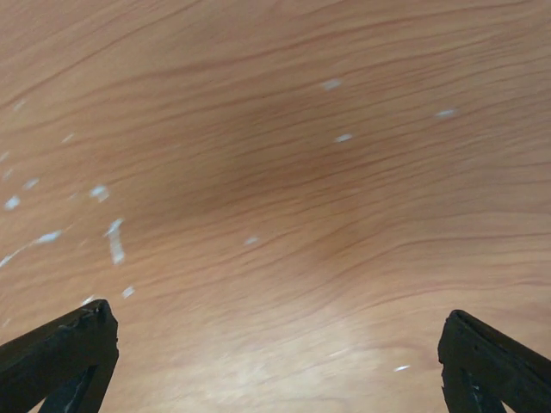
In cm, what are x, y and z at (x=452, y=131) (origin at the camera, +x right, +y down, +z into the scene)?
(7.4, -3.1, 13.9)

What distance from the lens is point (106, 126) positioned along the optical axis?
0.15 meters

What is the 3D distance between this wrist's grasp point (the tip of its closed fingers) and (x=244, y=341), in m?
0.07

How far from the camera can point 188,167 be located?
152 mm

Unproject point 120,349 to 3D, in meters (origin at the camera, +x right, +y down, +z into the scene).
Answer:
(-0.075, 0.070, 0.161)

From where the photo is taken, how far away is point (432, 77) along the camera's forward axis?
0.14 meters

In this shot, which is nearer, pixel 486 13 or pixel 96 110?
pixel 486 13

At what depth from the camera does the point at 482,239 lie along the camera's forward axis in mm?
140

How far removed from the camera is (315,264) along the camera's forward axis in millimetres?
148

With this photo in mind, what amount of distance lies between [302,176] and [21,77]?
140 millimetres

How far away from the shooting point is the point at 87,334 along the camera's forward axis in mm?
82

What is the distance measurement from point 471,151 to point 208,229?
11.7 centimetres

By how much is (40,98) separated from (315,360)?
176mm

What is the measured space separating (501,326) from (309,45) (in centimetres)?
14.5

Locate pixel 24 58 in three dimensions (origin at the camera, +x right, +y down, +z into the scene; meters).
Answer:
(-0.118, -0.069, 0.156)

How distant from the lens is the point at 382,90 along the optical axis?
141mm

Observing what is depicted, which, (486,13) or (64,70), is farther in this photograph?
(64,70)

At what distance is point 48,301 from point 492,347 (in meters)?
0.18

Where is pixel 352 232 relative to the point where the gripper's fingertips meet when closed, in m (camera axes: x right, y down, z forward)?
(0.032, -0.021, 0.050)

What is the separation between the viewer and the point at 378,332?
14.8 cm

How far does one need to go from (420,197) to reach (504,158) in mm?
37

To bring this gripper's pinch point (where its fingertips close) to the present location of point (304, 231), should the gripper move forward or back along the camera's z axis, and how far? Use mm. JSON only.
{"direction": "forward", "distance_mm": 52}

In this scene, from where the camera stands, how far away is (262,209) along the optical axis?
0.490 feet

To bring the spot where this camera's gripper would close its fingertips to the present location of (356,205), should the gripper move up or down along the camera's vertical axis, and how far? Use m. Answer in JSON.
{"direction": "up", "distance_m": 0.032}
